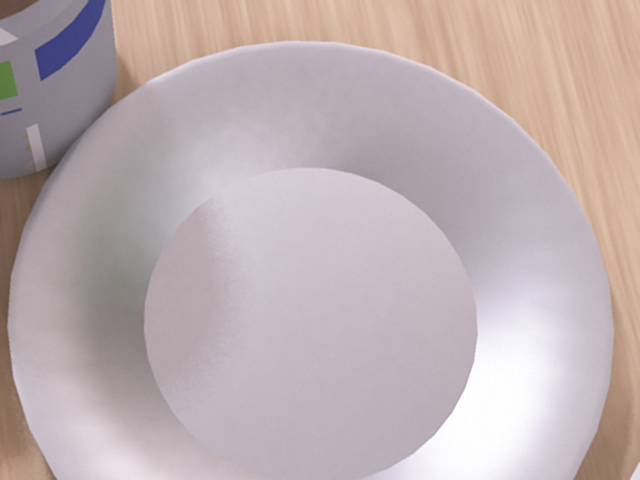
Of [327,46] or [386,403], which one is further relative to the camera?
[327,46]

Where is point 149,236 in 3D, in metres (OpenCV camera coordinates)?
(-0.054, -0.001, 0.452)

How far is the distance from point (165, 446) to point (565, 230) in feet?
0.47

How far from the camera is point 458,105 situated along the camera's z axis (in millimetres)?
468

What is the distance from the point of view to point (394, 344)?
44.8 cm

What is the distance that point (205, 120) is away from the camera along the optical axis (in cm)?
46.3

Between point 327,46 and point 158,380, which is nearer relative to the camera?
point 158,380

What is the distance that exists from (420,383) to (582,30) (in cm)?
14.6

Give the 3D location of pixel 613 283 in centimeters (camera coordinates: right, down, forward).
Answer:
(9.6, 1.4, 46.6)

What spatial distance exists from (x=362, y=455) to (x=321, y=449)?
0.041ft

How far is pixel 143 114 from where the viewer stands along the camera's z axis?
1.502ft

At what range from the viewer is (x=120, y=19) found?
48.9 cm

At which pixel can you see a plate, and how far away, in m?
(309, 282), 0.453 m

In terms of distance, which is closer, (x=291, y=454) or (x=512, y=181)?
(x=291, y=454)

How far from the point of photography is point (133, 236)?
0.45m

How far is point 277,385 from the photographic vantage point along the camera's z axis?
43.9 cm

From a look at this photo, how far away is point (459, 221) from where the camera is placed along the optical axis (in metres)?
0.46

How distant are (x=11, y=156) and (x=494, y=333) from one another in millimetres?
161
